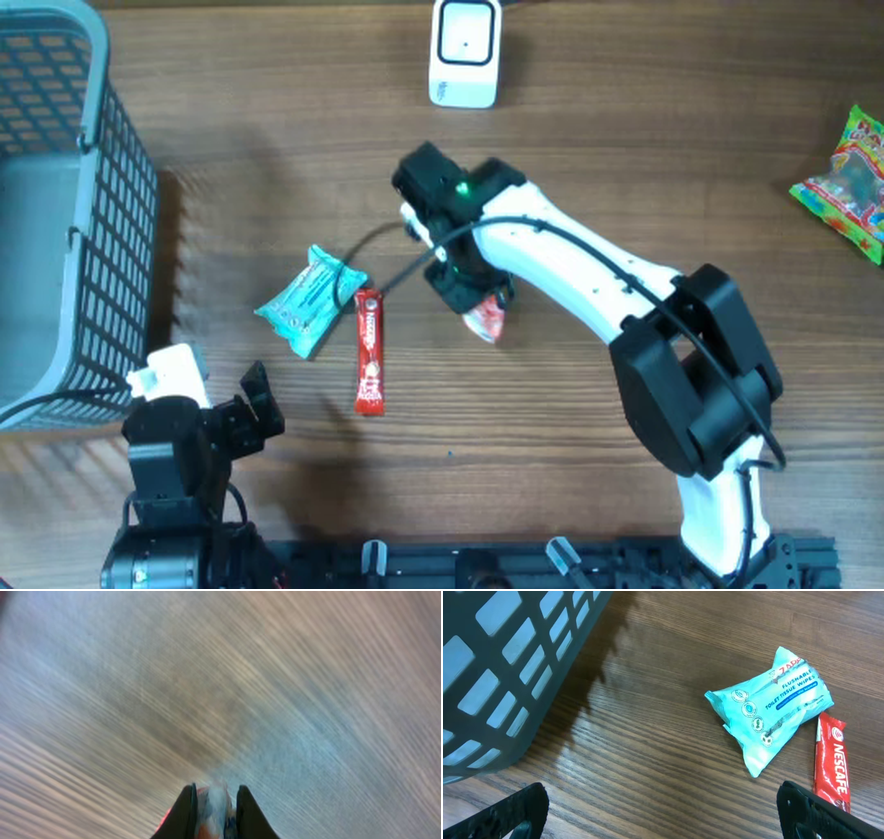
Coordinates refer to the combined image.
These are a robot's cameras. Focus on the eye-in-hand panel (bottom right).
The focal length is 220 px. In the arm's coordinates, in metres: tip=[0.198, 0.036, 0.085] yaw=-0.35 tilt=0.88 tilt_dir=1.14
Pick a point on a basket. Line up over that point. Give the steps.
Basket: pixel (505, 673)
Going straight down, the gripper lands at: (650, 803)
Gap right in the picture ≈ -0.086 m
Gap up in the picture ≈ 0.060 m
Picture right, in the arm's axes = (cos(yaw), sin(yaw)) = (cos(-0.35), sin(-0.35)) = (0.939, -0.343)
Picture up, in the arm's axes = (-sin(yaw), cos(yaw)) = (0.343, 0.939)
Move = gap right × picture right + gap up × picture up = -0.086 × (0.939, -0.343) + 0.060 × (0.343, 0.939) = (-0.060, 0.086) m
New position = tip + move = (0.198, 0.036) + (-0.060, 0.086) = (0.138, 0.122) m
Length of the move = √((-0.060)² + 0.086²) = 0.105 m
Lined up before the move (within 0.02 m)? 0.105 ≥ 0.02, so no
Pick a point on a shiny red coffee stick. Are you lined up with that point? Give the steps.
Shiny red coffee stick: pixel (832, 760)
Going straight down, the gripper lands at: (650, 803)
Gap right in the picture ≈ 0.168 m
Gap up in the picture ≈ 0.040 m
Picture right, in the arm's axes = (cos(yaw), sin(yaw)) = (cos(-0.35), sin(-0.35)) = (0.939, -0.343)
Picture up, in the arm's axes = (-sin(yaw), cos(yaw)) = (0.343, 0.939)
Move = gap right × picture right + gap up × picture up = 0.168 × (0.939, -0.343) + 0.040 × (0.343, 0.939) = (0.171, -0.020) m
New position = tip + move = (0.198, 0.036) + (0.171, -0.020) = (0.369, 0.016) m
Length of the move = √(0.171² + (-0.020)²) = 0.172 m
Lined up (within 0.02 m)? 0.172 ≥ 0.02, so no
